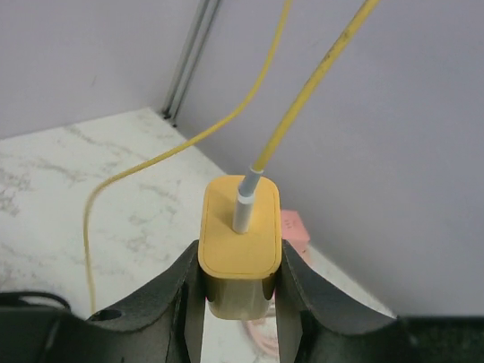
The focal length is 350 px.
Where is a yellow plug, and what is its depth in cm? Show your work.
Position in the image: (237, 262)
Opposite edges: (199, 247), (280, 247)
Span in pixels = 280 - 199 = 81 px
True span ~ 2.8 cm
Depth = focal length * true span / span in pixels = 350 * 2.8 / 81 = 12.1 cm
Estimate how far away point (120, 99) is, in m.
0.668
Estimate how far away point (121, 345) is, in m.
0.048
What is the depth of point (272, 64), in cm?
65.4
